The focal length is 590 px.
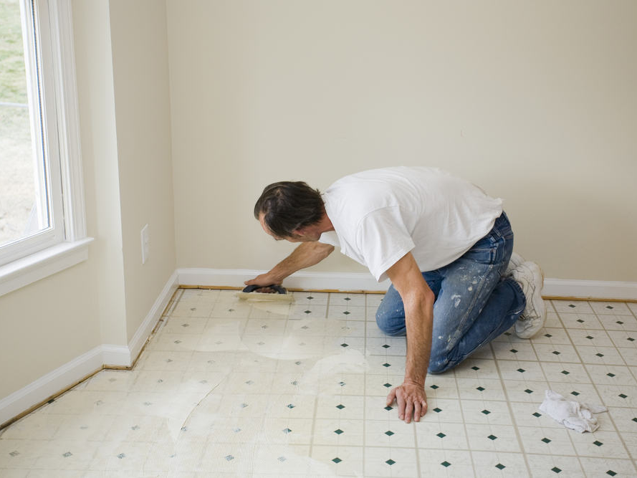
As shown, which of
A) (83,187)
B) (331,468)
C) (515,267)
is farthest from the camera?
(515,267)

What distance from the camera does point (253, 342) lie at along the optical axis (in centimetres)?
229

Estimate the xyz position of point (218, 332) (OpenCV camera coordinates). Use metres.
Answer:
(-0.40, 0.38, 2.37)

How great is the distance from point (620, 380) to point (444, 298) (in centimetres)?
68

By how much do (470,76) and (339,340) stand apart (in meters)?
1.22

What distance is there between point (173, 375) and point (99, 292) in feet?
1.28

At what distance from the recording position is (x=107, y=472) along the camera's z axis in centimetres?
160

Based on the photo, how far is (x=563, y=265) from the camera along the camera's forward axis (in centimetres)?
269

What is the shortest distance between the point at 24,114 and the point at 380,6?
1.42 metres

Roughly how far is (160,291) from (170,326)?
20 centimetres

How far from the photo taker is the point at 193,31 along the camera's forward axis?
248cm

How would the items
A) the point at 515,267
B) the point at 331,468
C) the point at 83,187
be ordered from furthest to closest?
the point at 515,267 → the point at 83,187 → the point at 331,468

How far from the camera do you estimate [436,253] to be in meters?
2.09

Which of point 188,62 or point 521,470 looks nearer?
point 521,470

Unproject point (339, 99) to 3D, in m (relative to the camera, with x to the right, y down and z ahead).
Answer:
(0.09, -0.59, 2.52)

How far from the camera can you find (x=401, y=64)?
2463 millimetres

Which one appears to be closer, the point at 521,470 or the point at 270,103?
the point at 521,470

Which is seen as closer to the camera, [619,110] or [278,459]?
[278,459]

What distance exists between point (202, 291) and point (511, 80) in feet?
5.43

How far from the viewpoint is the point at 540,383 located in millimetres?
2060

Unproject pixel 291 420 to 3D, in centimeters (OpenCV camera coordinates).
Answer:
(-8, 56, 183)

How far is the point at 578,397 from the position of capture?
1975 millimetres

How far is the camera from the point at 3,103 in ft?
5.59
